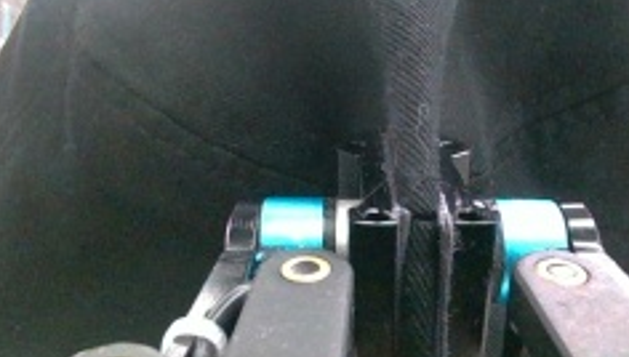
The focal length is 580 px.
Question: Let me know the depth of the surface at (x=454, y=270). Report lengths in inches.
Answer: About 3.3 inches.

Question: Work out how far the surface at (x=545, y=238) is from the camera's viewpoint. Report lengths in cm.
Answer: About 8.3 centimeters.

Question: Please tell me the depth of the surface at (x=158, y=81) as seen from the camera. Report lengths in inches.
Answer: About 4.2 inches.

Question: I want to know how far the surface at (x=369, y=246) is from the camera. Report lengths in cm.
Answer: About 8.2 centimeters.

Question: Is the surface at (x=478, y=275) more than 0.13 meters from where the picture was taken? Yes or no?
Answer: No.

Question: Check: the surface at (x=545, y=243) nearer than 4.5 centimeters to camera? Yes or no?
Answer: No.

